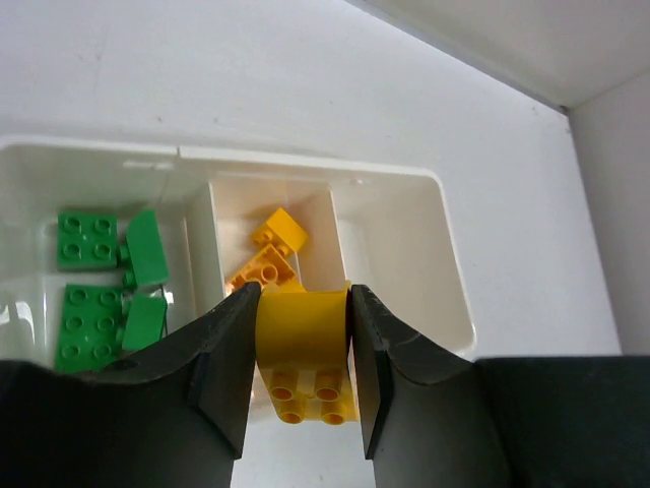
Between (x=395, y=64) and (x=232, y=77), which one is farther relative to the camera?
(x=395, y=64)

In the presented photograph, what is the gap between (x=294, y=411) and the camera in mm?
144

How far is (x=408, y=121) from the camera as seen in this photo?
0.458 m

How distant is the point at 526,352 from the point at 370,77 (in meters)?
0.369

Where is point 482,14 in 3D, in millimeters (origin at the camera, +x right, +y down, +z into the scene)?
(206, -310, 520)

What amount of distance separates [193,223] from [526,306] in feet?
1.371

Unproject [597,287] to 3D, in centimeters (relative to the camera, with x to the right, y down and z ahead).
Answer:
(41.9, 5.8, 60.9)

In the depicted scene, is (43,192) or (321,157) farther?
(321,157)

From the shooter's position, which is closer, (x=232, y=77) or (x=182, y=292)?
(x=182, y=292)

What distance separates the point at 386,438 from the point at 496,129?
573mm

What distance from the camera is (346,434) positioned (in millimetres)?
320

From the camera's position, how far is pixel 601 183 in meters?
0.679

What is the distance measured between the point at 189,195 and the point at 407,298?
191 mm

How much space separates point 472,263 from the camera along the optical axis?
45.8cm

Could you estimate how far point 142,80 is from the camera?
0.984 feet

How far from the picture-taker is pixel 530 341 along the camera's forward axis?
48.3 centimetres

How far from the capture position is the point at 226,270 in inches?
11.55
